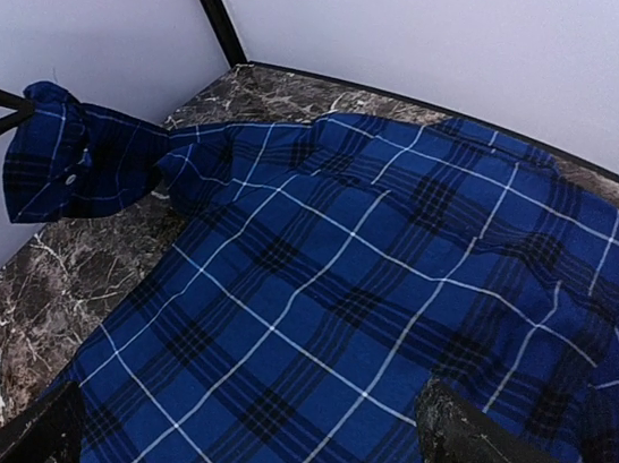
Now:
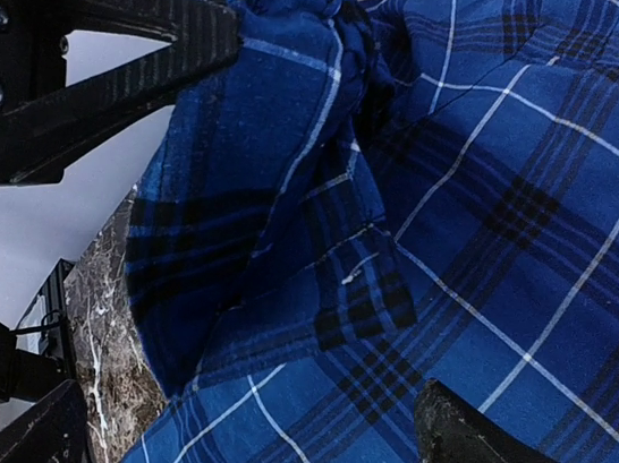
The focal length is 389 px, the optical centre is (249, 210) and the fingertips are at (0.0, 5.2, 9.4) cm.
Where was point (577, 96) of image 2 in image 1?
[317, 193]
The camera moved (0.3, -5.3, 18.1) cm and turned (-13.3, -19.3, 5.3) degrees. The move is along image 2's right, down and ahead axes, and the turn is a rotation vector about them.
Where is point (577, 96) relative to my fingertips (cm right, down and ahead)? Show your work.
Match in image 1: (317, 193)
Lens distortion: too large to triangulate
Depth ≈ 16.4 cm
Right of the camera ≈ 19.2 cm
Down from the camera ≈ -6.6 cm
From the fingertips = (right, down, depth) − fingertips = (19.2, -6.6, 16.4) − (0.0, 5.2, 9.4) = (19.2, -11.8, 7.0) cm
Between the fingers? no
